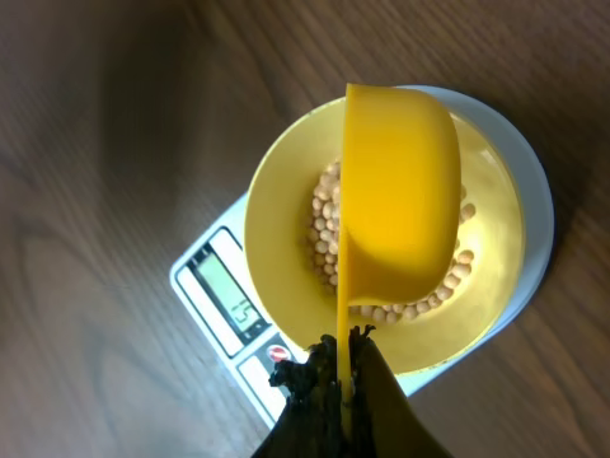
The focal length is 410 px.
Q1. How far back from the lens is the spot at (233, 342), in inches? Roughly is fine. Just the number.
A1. 10

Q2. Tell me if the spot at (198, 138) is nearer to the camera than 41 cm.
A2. Yes.

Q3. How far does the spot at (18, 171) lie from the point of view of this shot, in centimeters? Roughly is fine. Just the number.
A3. 35

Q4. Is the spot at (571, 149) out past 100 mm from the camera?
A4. Yes.

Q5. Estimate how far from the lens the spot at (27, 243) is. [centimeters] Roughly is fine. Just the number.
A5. 34

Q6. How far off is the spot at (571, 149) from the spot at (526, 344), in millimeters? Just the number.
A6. 111

